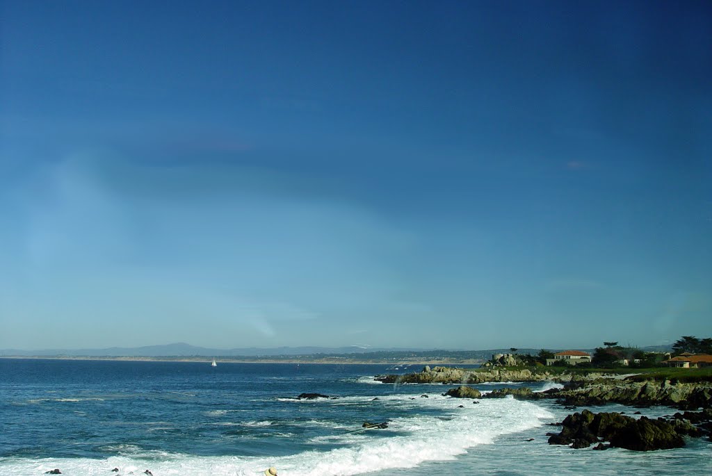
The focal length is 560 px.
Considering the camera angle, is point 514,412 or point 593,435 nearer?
point 593,435

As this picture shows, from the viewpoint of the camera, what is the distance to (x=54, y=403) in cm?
6038

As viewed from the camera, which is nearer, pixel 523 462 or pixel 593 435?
pixel 523 462

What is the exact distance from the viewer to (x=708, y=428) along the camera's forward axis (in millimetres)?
34531

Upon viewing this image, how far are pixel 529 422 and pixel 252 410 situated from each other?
26931 millimetres

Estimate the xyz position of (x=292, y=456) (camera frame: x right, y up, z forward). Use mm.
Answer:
(-3326, -11450, 29172)

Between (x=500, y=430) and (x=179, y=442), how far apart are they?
70.2 ft

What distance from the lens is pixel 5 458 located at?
2928 cm

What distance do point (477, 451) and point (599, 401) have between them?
1193 inches

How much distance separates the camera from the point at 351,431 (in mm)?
39094

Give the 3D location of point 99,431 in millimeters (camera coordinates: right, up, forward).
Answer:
(-17941, -13547, 38969)

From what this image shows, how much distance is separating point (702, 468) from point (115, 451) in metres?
29.2

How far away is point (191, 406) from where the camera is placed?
192ft

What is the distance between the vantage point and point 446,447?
31.9 metres

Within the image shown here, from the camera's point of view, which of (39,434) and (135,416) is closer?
(39,434)

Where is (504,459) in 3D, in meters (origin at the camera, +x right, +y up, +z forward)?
(7.47, -11.17, 28.09)

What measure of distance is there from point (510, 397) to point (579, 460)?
40250mm

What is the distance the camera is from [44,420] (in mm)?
45250

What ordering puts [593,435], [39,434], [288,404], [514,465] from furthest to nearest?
1. [288,404]
2. [39,434]
3. [593,435]
4. [514,465]

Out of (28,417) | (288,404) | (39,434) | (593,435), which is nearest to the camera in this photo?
(593,435)

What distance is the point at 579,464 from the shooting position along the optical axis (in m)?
26.1

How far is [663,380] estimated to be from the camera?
65625mm

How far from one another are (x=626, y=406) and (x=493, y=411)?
43.3ft
